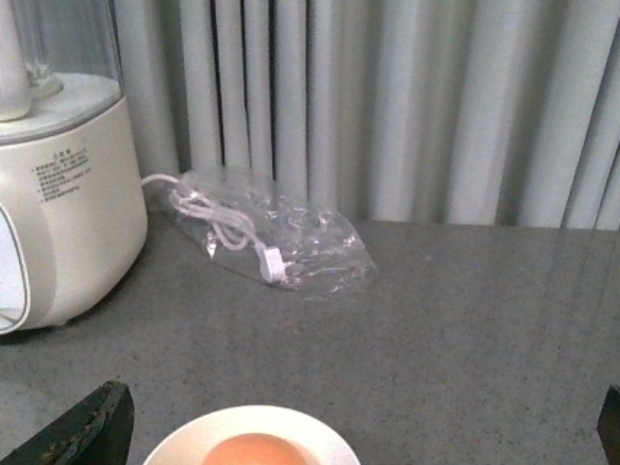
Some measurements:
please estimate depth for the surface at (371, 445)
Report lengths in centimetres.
36.6 cm

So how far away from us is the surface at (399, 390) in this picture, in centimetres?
41.4 cm

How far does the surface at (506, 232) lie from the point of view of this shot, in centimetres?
65.5 cm

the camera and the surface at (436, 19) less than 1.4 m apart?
Yes

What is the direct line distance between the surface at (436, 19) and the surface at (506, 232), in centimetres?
24.2 cm

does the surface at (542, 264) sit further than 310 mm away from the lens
Yes

